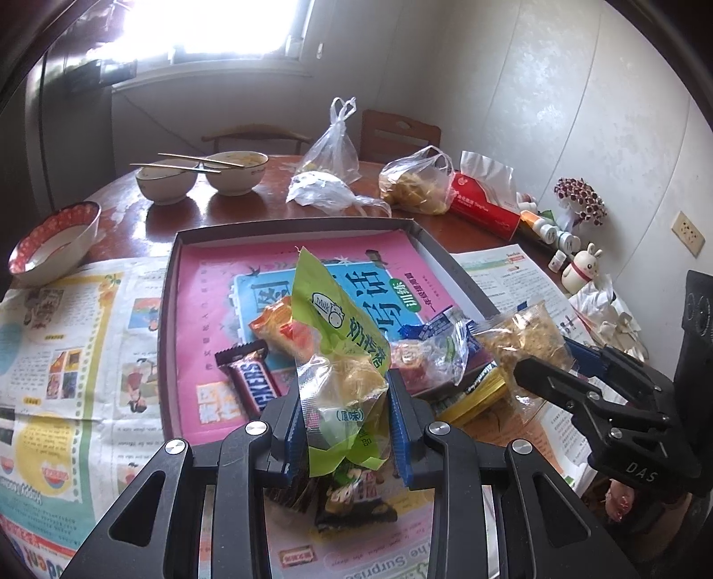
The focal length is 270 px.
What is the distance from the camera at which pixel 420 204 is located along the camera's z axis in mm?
471

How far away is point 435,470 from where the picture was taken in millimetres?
65

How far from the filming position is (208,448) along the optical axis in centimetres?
6.9

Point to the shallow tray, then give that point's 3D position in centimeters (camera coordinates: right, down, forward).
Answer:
[285, 227], at (-7.6, -9.0, 30.4)

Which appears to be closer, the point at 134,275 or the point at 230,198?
the point at 134,275

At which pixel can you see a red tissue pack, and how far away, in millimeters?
[486, 205], 496 millimeters

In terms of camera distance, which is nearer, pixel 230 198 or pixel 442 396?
pixel 442 396

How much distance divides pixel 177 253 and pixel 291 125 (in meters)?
1.14

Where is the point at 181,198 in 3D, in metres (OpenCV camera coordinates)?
(-0.282, -0.178, 0.370)

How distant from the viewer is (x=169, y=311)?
0.19 meters

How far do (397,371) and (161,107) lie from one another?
1.36 meters

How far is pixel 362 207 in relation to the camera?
1.252ft

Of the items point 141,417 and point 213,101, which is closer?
point 141,417

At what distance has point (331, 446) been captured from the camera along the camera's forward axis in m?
0.09

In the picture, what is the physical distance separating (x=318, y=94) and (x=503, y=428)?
54.23 inches

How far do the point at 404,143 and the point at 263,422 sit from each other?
133.1cm

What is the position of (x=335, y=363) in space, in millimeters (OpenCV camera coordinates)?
(-6, 23, 106)

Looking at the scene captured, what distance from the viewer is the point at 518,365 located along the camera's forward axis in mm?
128

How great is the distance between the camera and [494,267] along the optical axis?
411 mm
